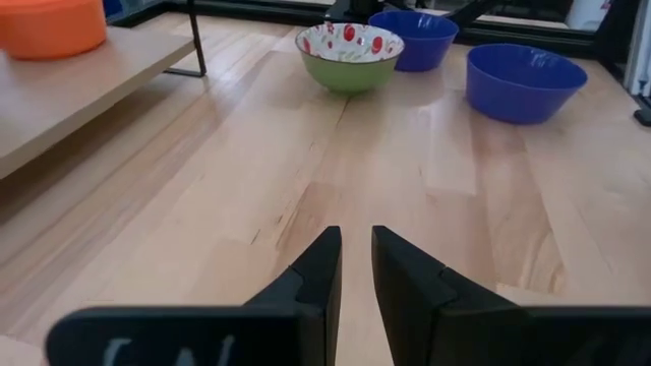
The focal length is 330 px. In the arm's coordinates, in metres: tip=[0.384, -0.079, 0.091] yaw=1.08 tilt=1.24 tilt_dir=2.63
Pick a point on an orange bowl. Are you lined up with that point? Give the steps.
Orange bowl: at (51, 28)
Going straight down, the gripper lands: below the picture
Gap right in the picture ≈ -0.272 m
Gap up in the picture ≈ 0.256 m
Picture right, in the arm's axes = (cos(yaw), sin(yaw)) = (cos(1.08), sin(1.08)) = (0.471, 0.882)
Picture up, in the arm's axes = (-sin(yaw), cos(yaw)) = (-0.882, 0.471)
Move = gap right × picture right + gap up × picture up = -0.272 × (0.471, 0.882) + 0.256 × (-0.882, 0.471) = (-0.354, -0.119) m
Target = tip + move = (0.384, -0.079) + (-0.354, -0.119) = (0.030, -0.198) m
Distance to move = √((-0.354)² + (-0.119)²) = 0.373 m
Lined up (within 0.02 m)? 0.373 ≥ 0.02, so no
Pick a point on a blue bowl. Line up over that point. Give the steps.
Blue bowl: at (507, 66)
Going straight down, the gripper lands: below the picture
Gap right in the picture ≈ 0.214 m
Gap up in the picture ≈ 0.340 m
Picture right, in the arm's axes = (cos(yaw), sin(yaw)) = (cos(1.08), sin(1.08)) = (0.471, 0.882)
Picture up, in the arm's axes = (-sin(yaw), cos(yaw)) = (-0.882, 0.471)
Move = gap right × picture right + gap up × picture up = 0.214 × (0.471, 0.882) + 0.340 × (-0.882, 0.471) = (-0.199, 0.349) m
Target = tip + move = (0.384, -0.079) + (-0.199, 0.349) = (0.185, 0.270) m
Distance to move = √((-0.199)² + 0.349²) = 0.402 m
Lined up to begin with (within 0.02 m)? 0.402 ≥ 0.02, so no
